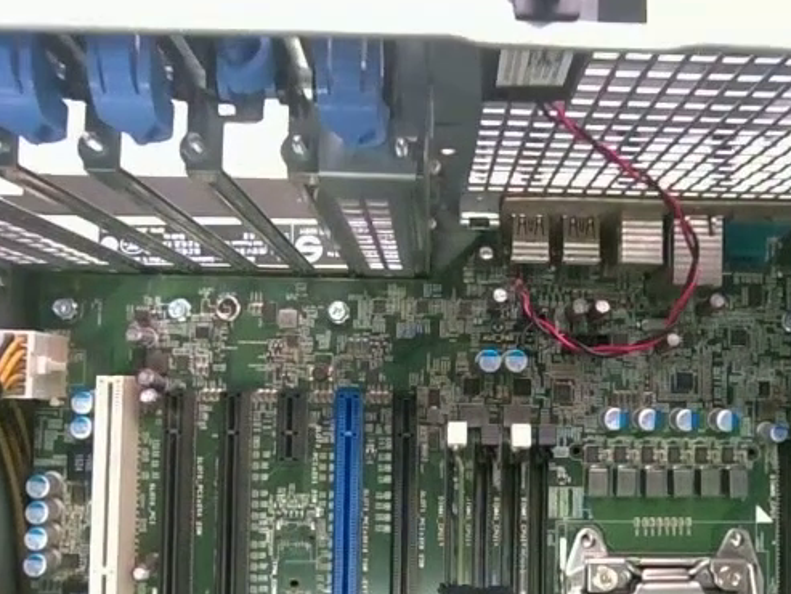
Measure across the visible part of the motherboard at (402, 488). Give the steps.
Actual size ~ 27.0 cm
Edge pixels: (46, 513), (787, 462)
Apparent size = sqrt((787 - 46)**2 + (513 - 462)**2) = 743 px
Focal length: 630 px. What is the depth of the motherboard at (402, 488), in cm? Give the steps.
Distance from the camera = focal length * actual size / apparent size = 630 * 27.0 / 743 = 22.9 cm
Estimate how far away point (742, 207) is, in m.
0.207
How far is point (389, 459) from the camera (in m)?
0.231
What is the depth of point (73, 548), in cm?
22.6
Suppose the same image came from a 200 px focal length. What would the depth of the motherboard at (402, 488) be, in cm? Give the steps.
Distance from the camera = focal length * actual size / apparent size = 200 * 27.0 / 743 = 7.3 cm
